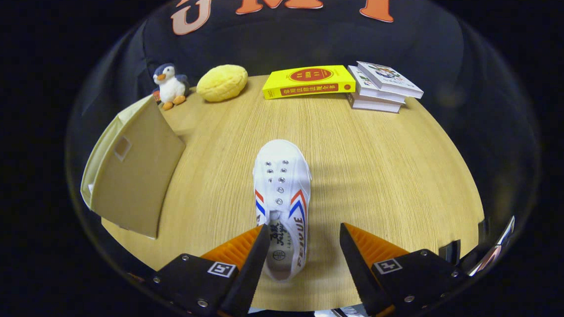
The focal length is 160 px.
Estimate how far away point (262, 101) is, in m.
0.43
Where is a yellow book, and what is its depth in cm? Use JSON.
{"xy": [309, 81], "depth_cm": 39.7}
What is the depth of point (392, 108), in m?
0.39
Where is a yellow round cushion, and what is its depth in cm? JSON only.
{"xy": [222, 82], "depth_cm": 37.9}
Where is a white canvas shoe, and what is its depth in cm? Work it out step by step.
Location: (282, 195)
Edge pixels: (255, 211), (308, 209)
Span in pixels = √((308 - 255)² + (211 - 209)²) = 53 px
Real span ≈ 6.4 cm
Depth = focal length · real span / span in pixels = 160 · 6.4 / 53 = 19.3 cm
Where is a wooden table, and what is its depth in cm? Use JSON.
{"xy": [376, 165], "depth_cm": 29.2}
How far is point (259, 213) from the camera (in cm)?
18.0
